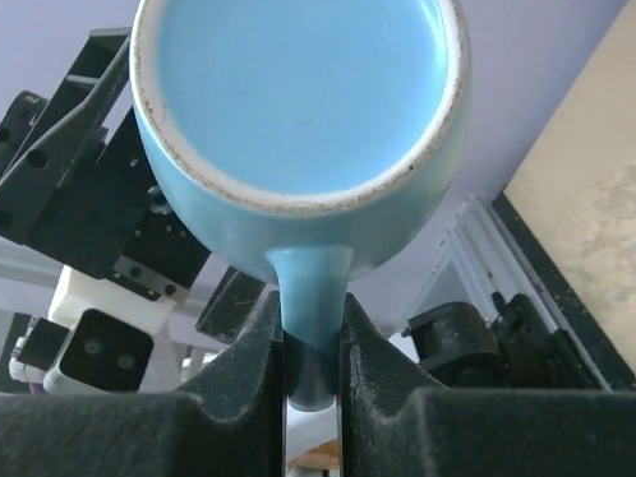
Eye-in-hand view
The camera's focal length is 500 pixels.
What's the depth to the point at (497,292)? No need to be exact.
about 24 inches
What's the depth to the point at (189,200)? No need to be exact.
about 4 inches
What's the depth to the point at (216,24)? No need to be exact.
about 4 inches
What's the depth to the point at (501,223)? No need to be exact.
about 26 inches
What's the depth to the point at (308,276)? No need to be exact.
about 4 inches
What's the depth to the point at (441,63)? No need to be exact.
about 4 inches
